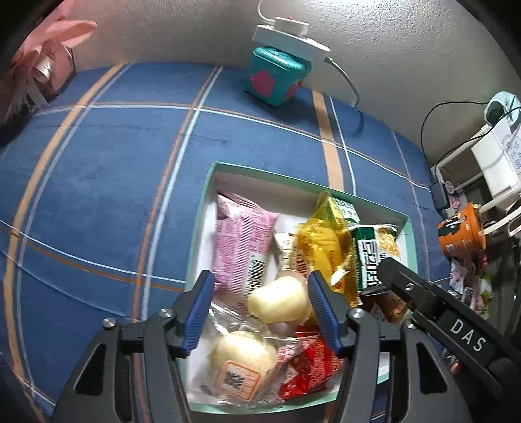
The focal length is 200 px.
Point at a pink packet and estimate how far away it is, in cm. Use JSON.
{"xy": [245, 226], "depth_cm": 16.2}
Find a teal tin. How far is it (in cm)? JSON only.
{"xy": [277, 75], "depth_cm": 23.1}
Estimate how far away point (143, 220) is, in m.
0.177
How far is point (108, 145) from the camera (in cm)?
18.9
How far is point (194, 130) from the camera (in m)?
0.227
